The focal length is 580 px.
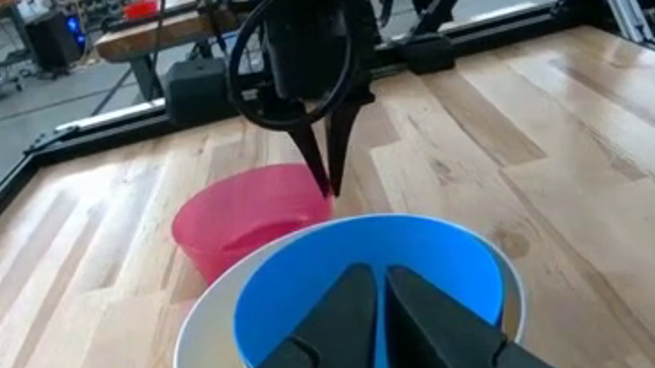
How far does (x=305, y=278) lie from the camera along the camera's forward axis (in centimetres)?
30.4

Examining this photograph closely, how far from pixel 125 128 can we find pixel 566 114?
1.912 feet

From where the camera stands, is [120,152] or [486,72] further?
[120,152]

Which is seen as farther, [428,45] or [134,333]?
[428,45]

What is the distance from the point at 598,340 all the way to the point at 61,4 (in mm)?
4215

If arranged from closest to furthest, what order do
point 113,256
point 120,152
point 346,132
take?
1. point 346,132
2. point 113,256
3. point 120,152

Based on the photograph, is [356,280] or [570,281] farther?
[570,281]

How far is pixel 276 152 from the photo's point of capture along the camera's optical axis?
64.1 cm

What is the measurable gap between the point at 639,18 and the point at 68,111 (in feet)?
10.661

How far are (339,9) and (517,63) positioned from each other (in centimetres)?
45.4

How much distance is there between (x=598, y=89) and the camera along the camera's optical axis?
1.851 feet

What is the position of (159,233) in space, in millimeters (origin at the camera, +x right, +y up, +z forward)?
(-159, -47, 541)

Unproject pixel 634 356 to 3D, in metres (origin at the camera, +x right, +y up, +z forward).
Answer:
(0.147, -0.083, 0.271)

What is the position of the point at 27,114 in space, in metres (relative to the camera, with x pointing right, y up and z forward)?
(-1.879, 0.433, 3.600)

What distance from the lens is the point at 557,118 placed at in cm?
53.3

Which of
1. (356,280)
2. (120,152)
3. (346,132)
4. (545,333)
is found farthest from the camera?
(120,152)

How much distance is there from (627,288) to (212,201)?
313mm

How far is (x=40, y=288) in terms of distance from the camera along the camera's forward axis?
505 millimetres

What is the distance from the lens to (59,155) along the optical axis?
2.732 ft

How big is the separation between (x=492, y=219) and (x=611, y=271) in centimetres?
9.9

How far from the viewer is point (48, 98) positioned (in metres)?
3.789

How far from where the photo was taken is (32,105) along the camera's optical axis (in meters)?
3.763

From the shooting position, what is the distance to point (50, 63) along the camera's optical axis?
3.875m
